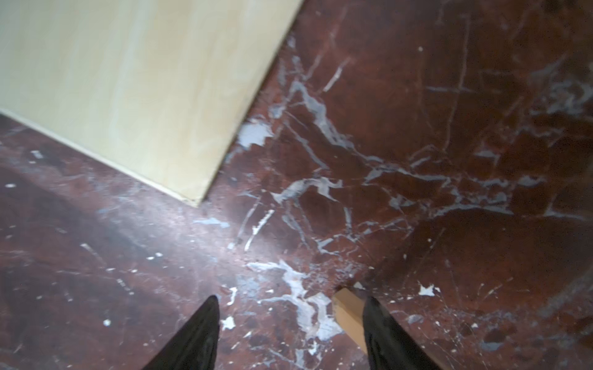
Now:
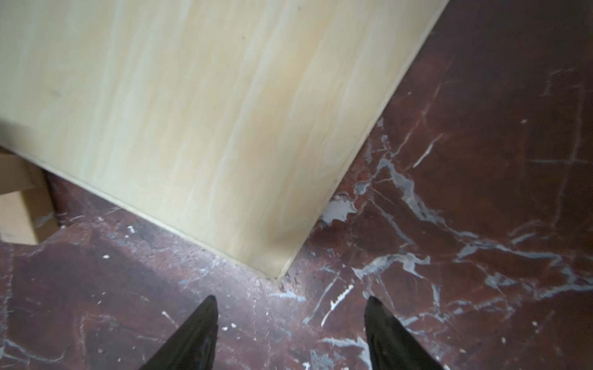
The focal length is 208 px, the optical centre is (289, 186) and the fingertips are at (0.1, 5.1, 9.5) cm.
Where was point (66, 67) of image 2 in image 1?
out of view
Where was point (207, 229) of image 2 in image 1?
[114, 146]
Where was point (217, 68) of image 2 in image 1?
out of view
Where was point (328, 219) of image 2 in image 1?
[246, 143]
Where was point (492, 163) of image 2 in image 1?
[394, 89]
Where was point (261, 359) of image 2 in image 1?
[189, 286]
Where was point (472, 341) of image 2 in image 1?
[379, 258]
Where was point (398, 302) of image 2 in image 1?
[315, 225]
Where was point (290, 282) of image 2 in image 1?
[213, 208]
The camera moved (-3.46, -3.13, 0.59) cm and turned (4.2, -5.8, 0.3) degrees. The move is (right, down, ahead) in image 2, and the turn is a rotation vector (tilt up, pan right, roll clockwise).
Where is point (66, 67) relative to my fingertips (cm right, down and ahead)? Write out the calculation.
Same point in image 1: out of view, so can't triangulate
Depth ~ 8.9 cm
Right of the camera ~ -9.5 cm
Down from the camera ~ -4.8 cm
From the fingertips = (right, down, depth) - fingertips = (-9.5, -4.8, 8.9) - (0.1, 5.1, 9.5) = (-9.6, -9.9, -0.6) cm
Would the fingertips close on that exact spot? no
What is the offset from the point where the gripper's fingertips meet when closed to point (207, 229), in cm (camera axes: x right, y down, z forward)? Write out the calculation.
Same point in image 1: (114, 146)
Lens distortion: small
Corrected for the turn = (114, 146) rotated by (-4.2, 5.8, -0.3) degrees = (149, 165)
Disparity in y = 165 - 229 = -64 px
Pixels from centre = 165 - 186 = -21 px
Depth = (focal length * move down - pixels from centre * move ahead) / disparity = (208 * (-3.13) - (-21) * 0.59) / (-64) = (-651.04 - (-12.39)) / (-64) = -638.65 / (-64) = 10.0 cm
Right of the camera ~ -4.0 cm
Down from the camera ~ 1.9 cm
From the fingertips = (right, down, depth) - fingertips = (-4.0, 1.9, 10.0) - (0.1, 5.1, 9.5) = (-4.1, -3.2, 0.5) cm
Would the fingertips close on that exact spot? no
